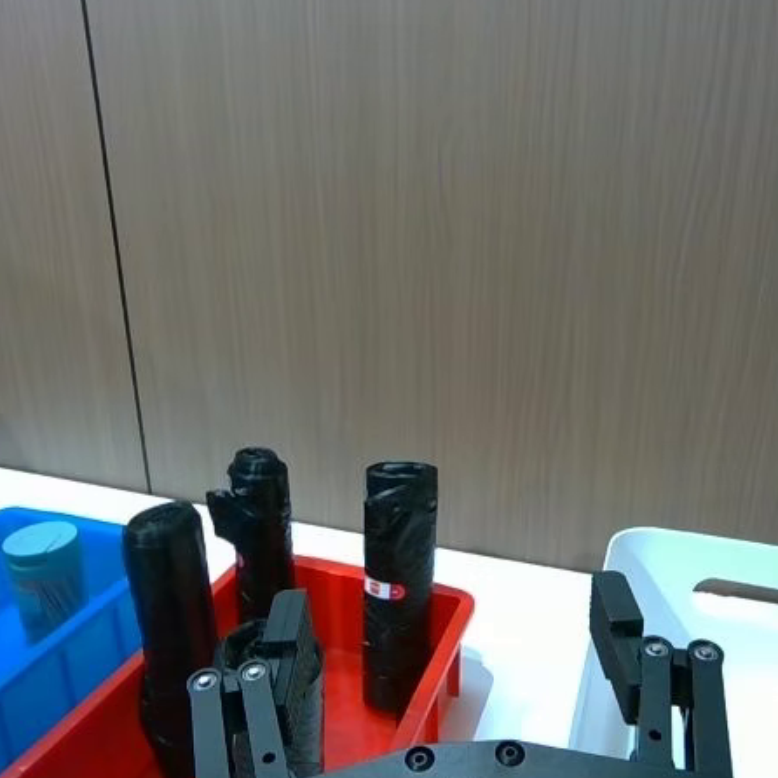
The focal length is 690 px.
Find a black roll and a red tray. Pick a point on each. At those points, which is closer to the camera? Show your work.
Black roll: at (400, 506), depth ≈ 41.3 cm
Red tray: at (95, 756), depth ≈ 36.4 cm
Depths: 36.4 < 41.3
Closer to the camera: red tray
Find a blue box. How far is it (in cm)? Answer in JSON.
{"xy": [25, 686], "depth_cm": 39.1}
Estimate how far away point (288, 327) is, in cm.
63.1
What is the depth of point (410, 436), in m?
0.627
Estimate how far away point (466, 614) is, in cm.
44.2
